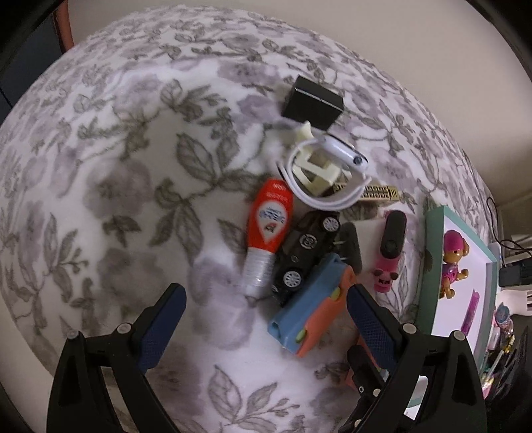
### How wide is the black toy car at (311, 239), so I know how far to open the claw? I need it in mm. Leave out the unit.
26

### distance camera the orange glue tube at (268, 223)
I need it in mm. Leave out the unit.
134

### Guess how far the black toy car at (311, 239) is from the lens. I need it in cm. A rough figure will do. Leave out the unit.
13

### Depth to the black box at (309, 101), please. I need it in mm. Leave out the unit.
156

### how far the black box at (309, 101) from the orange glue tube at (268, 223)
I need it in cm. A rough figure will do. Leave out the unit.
12

